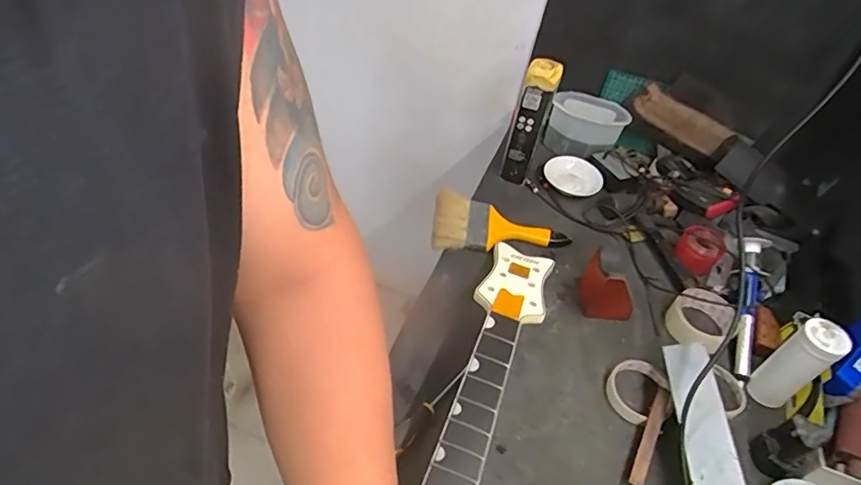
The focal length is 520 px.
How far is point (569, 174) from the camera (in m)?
0.921
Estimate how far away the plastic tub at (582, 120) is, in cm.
98.1
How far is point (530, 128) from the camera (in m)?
0.857
